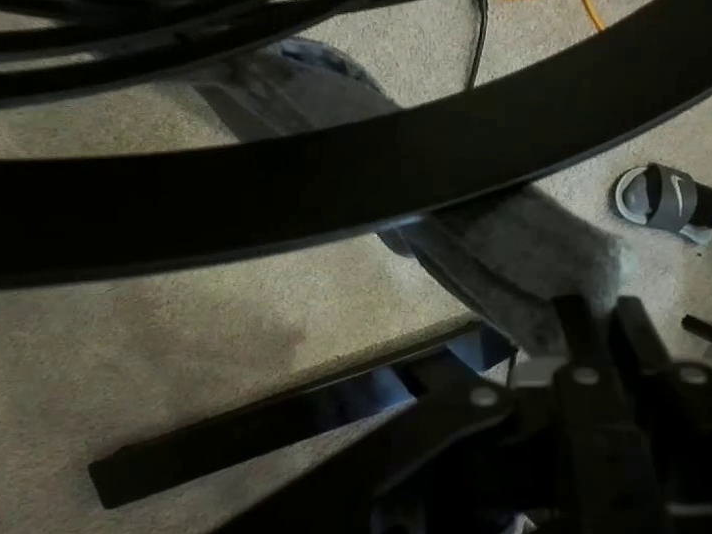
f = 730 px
Operator: Quick one: the bag at pixel column 515, row 253 nearer the lens than the spot at pixel column 664, row 280?
Robot: yes
Operator: Quick one: the spot at pixel column 60, row 480 nearer the lens than the spot at pixel column 470, row 262?
Robot: no
Operator: Quick one: the spot at pixel column 561, row 334 nearer the lens than the spot at pixel column 235, row 322?
Robot: yes
